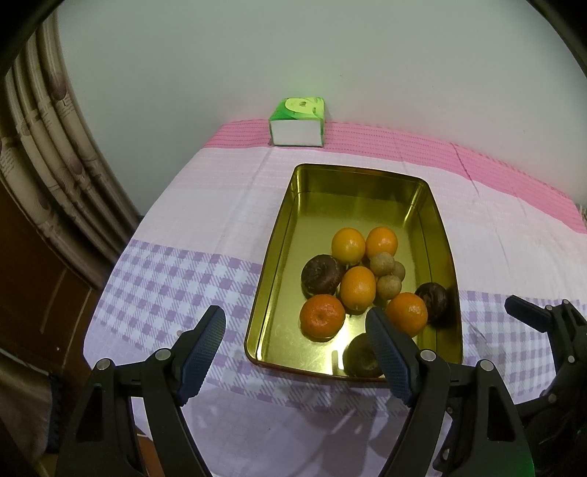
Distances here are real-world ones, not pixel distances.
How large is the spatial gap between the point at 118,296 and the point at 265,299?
8.31 inches

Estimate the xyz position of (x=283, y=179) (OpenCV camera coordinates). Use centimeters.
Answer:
(-1.6, -10.4, 33.1)

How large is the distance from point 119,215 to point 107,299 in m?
0.857

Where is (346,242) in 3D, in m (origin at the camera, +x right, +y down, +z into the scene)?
(0.051, -0.006, 0.219)

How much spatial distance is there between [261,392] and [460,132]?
2.024ft

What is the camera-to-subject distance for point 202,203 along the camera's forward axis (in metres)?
0.313

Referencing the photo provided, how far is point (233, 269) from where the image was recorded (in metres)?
0.243

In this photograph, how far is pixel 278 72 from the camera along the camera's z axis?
1.236 ft

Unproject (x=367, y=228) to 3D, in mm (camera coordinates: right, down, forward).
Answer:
(90, -25, 267)

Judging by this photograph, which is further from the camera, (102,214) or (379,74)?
(102,214)

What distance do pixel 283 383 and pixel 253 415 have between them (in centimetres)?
4.1

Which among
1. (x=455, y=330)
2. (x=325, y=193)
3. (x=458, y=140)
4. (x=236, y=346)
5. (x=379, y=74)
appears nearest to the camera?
(x=455, y=330)

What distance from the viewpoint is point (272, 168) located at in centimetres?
35.0

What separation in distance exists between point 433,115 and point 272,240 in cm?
47.1

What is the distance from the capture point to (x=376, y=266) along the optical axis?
0.201 metres

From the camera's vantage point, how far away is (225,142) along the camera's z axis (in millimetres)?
428

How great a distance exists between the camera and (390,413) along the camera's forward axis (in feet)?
0.483

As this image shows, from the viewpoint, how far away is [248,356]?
14.6 cm

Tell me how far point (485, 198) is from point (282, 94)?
18.58 inches

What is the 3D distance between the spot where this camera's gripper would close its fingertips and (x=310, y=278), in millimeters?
81

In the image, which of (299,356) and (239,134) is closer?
(299,356)

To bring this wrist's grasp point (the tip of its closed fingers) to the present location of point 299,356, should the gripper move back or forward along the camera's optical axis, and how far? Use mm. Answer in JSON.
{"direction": "forward", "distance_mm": 56}

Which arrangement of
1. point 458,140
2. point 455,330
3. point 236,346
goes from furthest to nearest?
point 458,140
point 236,346
point 455,330

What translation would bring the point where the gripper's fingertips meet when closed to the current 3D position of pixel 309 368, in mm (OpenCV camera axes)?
(13, 71, 49)

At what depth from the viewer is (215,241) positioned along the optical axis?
26.8cm

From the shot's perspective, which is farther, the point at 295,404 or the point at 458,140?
the point at 458,140

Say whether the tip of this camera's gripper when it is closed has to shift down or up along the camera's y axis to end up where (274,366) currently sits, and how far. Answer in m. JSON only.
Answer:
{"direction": "down", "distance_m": 0.048}
